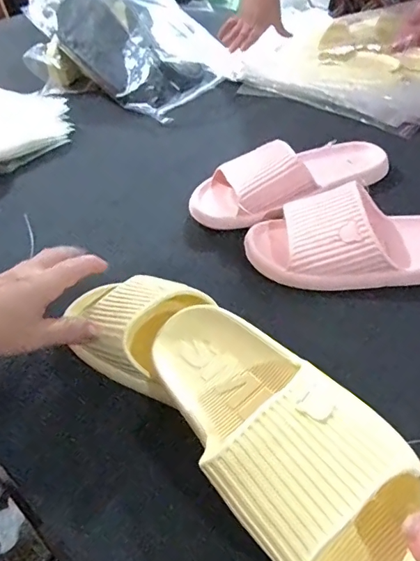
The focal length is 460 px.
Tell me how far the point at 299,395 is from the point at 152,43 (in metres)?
0.774

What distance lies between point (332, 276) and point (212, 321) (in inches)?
5.74

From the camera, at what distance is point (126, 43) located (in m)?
0.857

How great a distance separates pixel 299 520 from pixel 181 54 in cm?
81.9

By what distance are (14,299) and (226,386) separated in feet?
0.559

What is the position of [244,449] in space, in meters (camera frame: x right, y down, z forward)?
(0.019, 0.092, 0.248)

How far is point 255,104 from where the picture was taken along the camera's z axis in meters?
0.787

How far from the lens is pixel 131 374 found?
0.383 meters

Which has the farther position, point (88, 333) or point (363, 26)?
point (363, 26)

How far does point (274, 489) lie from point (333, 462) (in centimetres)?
3.6

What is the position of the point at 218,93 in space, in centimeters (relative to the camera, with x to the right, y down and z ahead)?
(1.6, -31.7, 80.1)

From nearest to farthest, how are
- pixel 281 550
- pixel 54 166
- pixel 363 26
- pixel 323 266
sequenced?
pixel 281 550
pixel 323 266
pixel 54 166
pixel 363 26

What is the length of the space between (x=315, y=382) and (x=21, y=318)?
0.734ft

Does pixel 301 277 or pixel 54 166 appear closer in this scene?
pixel 301 277

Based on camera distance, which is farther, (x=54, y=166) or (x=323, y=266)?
(x=54, y=166)

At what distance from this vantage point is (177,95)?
79.7 centimetres

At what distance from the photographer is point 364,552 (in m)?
0.244

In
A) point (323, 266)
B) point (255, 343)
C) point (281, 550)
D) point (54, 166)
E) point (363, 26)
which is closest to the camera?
point (281, 550)

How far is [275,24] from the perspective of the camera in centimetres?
91.5

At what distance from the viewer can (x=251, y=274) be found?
1.607 feet

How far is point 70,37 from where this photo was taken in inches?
34.08

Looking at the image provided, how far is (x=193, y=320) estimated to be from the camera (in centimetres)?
37.9

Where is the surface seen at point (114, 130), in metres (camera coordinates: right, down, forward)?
(-0.153, -0.243, 0.769)
